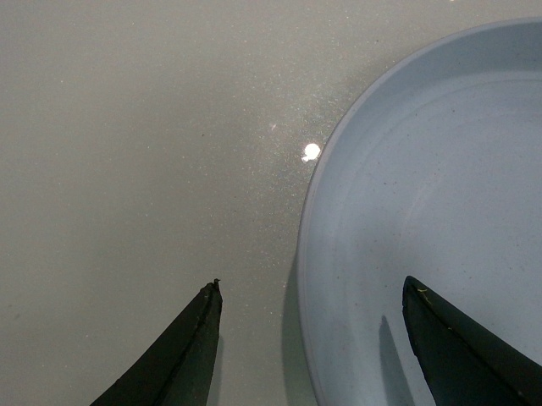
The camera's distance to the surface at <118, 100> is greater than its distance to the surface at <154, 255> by 1 inch.
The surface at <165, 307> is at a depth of 5 inches.
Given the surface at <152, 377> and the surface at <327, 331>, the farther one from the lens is the surface at <327, 331>.
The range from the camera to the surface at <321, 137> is 6 inches.
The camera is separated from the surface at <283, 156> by 6 inches.
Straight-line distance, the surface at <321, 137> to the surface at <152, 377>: 4 inches.
